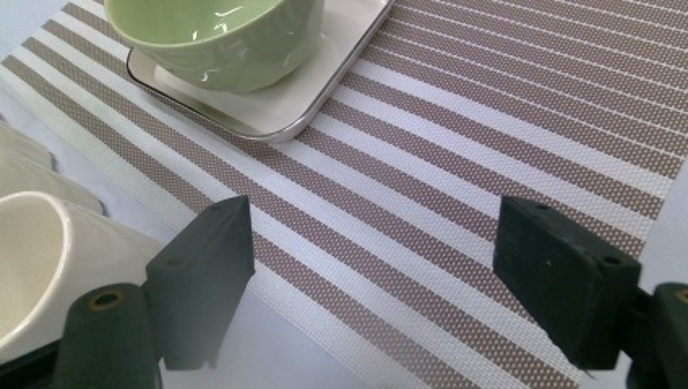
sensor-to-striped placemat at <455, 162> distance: 7.2 in
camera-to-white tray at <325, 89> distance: 7.7 in
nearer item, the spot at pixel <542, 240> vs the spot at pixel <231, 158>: The spot at pixel <542, 240>
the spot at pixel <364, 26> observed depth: 9.0 in
